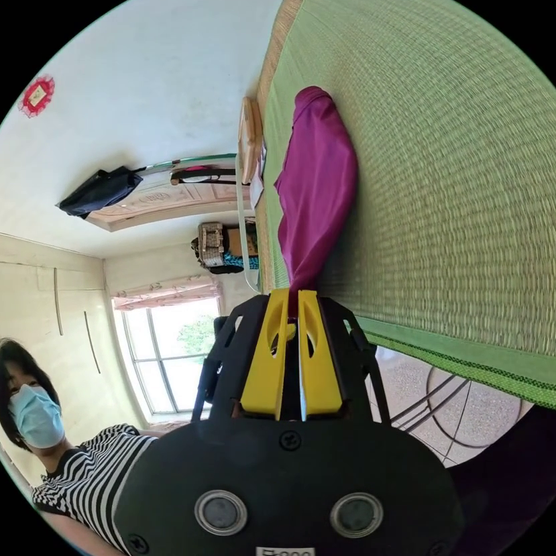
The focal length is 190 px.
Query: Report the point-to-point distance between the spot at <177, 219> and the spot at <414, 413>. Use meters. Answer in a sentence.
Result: The distance separating the spot at <177, 219> and the spot at <414, 413> is roughly 2.65 metres.
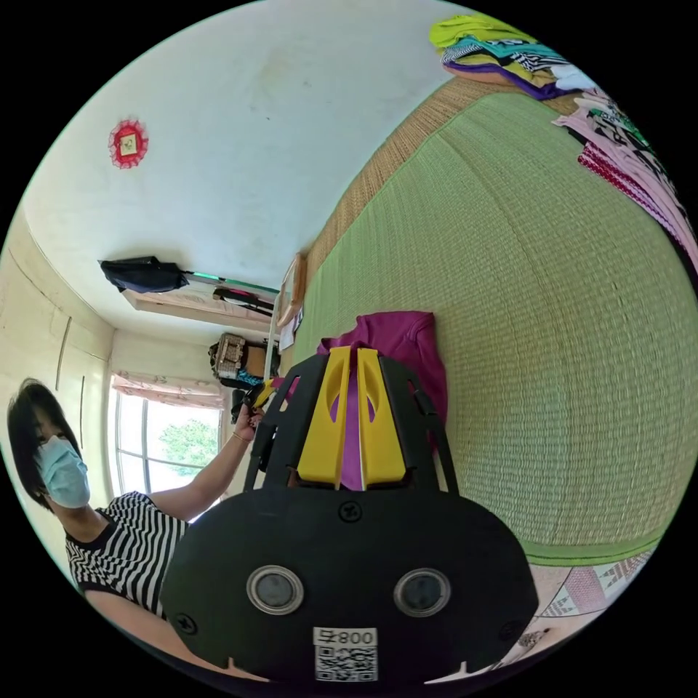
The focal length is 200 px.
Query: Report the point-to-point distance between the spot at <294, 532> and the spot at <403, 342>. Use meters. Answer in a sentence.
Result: The distance separating the spot at <294, 532> and the spot at <403, 342> is roughly 0.29 metres.
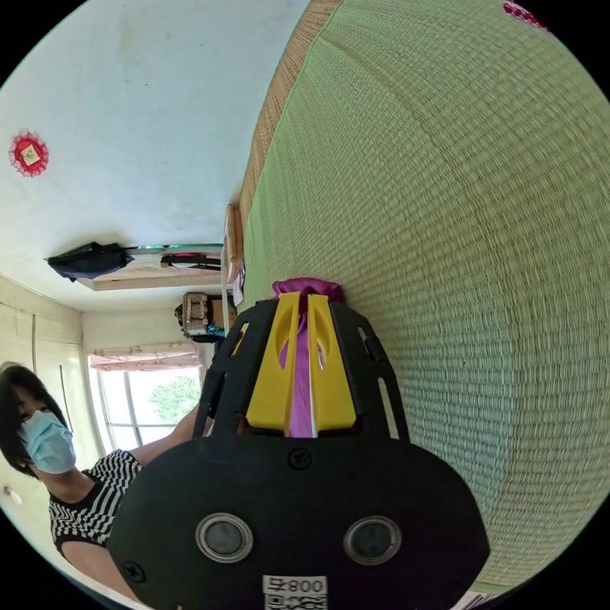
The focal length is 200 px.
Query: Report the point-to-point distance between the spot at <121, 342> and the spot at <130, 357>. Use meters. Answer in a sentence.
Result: The distance separating the spot at <121, 342> and the spot at <130, 357> is roughly 0.30 metres.
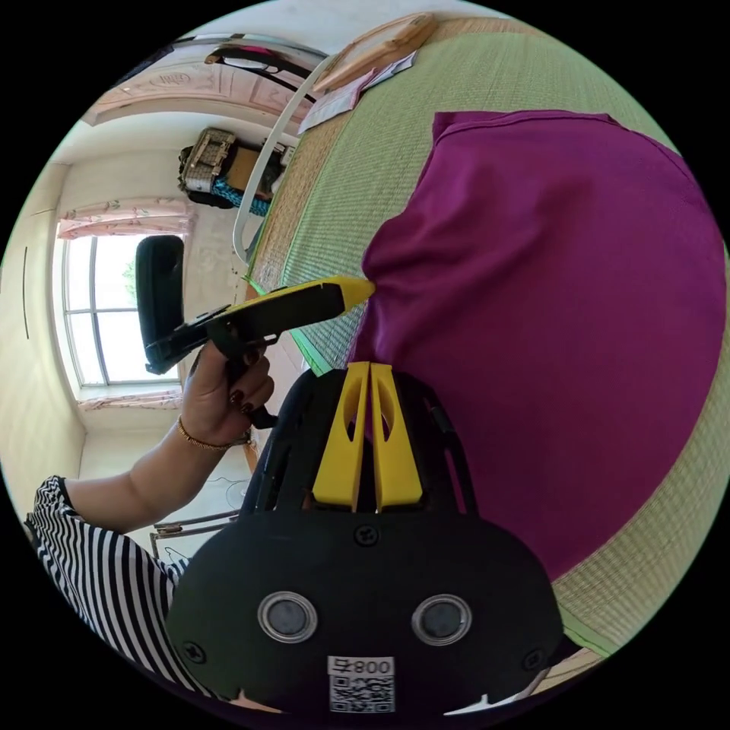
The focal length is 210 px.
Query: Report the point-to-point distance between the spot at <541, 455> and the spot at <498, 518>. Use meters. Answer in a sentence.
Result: The distance separating the spot at <541, 455> and the spot at <498, 518> is roughly 0.05 metres.
